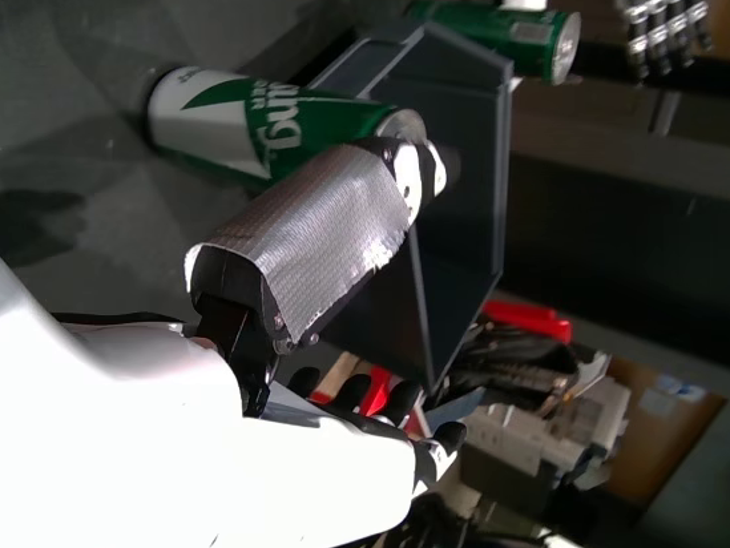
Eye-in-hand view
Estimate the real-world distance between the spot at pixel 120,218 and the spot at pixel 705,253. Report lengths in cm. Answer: ~245.0 centimetres
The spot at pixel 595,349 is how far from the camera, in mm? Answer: 2626 millimetres, roughly.
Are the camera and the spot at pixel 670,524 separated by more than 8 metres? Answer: nope
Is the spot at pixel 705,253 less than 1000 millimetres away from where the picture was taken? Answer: nope
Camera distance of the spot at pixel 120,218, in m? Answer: Somewhere near 0.257 metres.
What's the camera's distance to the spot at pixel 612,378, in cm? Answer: The depth is 344.2 centimetres.
